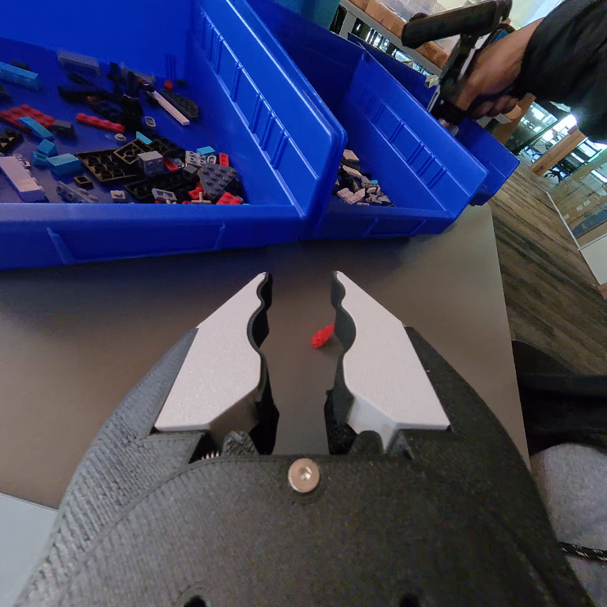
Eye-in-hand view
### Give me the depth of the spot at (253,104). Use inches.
8.2

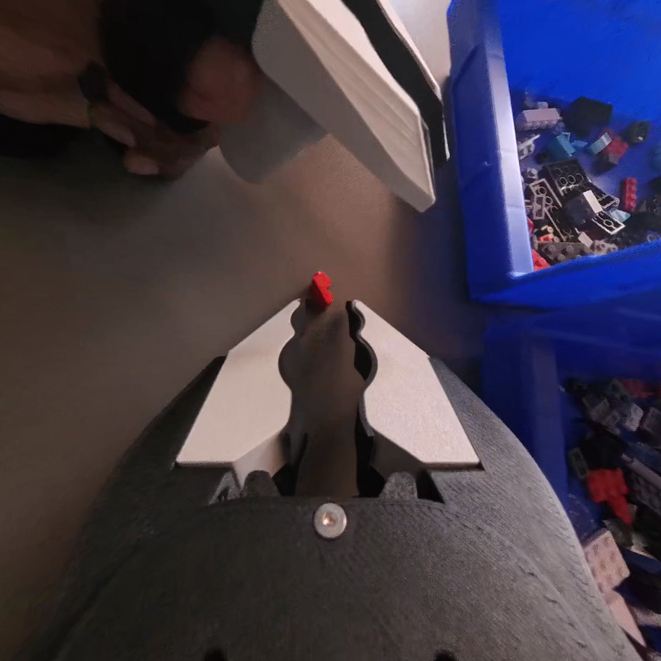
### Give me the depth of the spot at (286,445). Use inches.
2.9

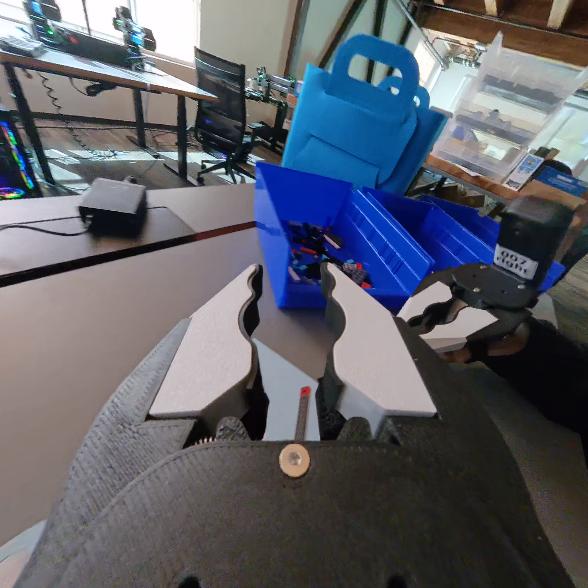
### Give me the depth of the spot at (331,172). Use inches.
23.7

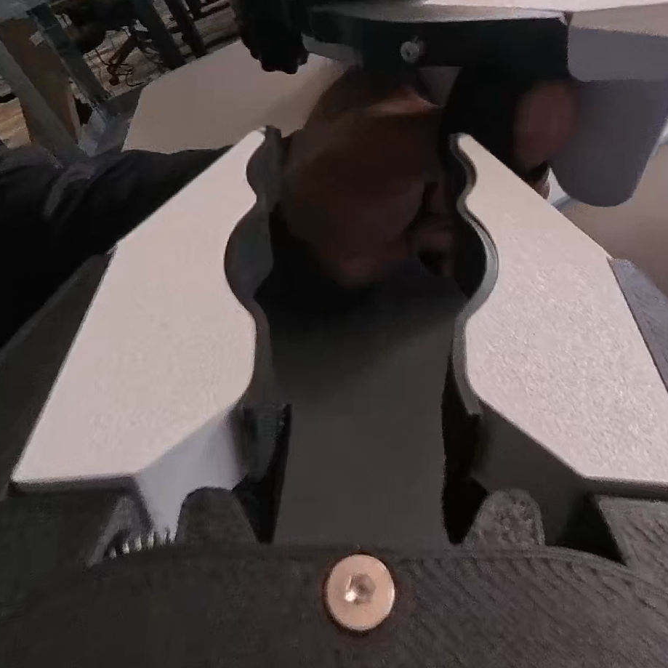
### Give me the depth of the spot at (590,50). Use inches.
4.5

